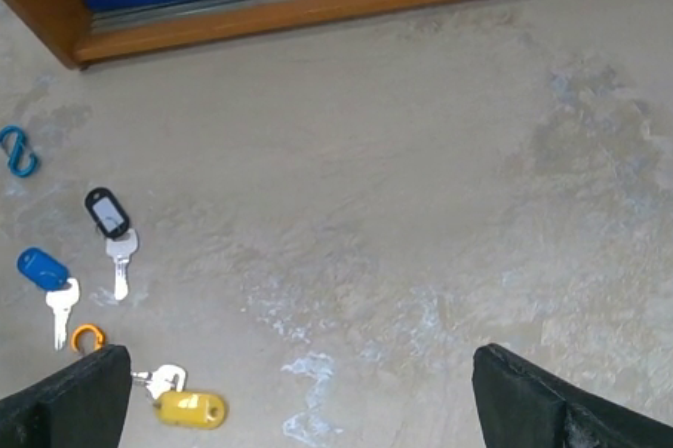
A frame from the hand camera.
If this photo were rotated 90 degrees clockwise, would the blue-tagged key at pixel (36, 264) end up nearer the top or bottom?
top
In a selfie-style mirrored version of this photo, is the blue S-shaped hook at pixel (17, 153) on the left side?
no
